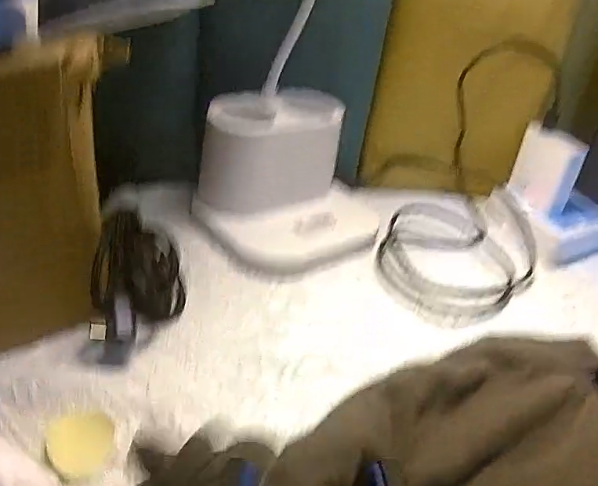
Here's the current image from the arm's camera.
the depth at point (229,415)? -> Its depth is about 7.2 in.
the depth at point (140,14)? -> Its depth is about 7.1 in.
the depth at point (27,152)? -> Its depth is about 6.0 in.
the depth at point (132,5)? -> Its depth is about 7.0 in.
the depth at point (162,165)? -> Its depth is about 12.3 in.
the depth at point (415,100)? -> Its depth is about 13.0 in.
